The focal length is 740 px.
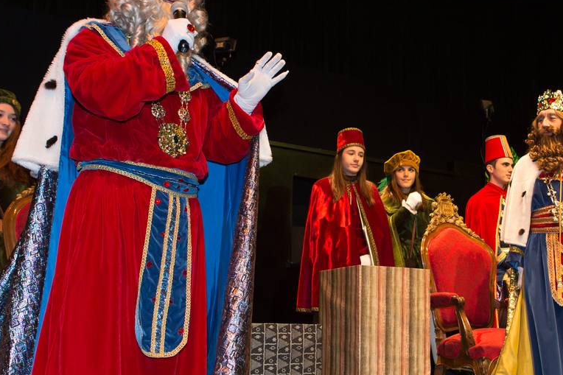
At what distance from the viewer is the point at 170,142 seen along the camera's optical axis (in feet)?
7.91

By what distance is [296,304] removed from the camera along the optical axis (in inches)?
249

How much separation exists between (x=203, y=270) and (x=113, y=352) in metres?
0.40

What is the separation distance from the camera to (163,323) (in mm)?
2288

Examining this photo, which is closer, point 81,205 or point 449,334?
point 81,205

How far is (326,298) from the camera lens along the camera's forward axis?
3924 millimetres

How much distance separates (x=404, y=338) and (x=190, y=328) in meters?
1.75

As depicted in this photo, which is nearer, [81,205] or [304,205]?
[81,205]

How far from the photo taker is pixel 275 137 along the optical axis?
22.6 feet

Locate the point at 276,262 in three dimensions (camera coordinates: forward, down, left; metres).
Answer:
(6.79, 0.69, 0.04)

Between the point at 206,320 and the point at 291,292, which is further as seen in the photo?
the point at 291,292

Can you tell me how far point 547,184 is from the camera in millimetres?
4145

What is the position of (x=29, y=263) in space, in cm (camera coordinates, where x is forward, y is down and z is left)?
(240, 24, 78)

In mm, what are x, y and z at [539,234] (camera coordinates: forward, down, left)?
(4103, 271, -1476)

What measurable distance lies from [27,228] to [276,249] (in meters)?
4.43

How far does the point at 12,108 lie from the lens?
4110mm

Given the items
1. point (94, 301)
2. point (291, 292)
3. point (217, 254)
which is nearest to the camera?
point (94, 301)

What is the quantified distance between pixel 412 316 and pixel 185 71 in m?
2.09

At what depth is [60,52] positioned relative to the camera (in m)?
2.48

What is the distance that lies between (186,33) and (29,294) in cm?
94

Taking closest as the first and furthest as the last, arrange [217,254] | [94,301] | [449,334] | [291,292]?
[94,301], [217,254], [449,334], [291,292]

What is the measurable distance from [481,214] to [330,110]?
1.90m

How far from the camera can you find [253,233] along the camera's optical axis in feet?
8.76
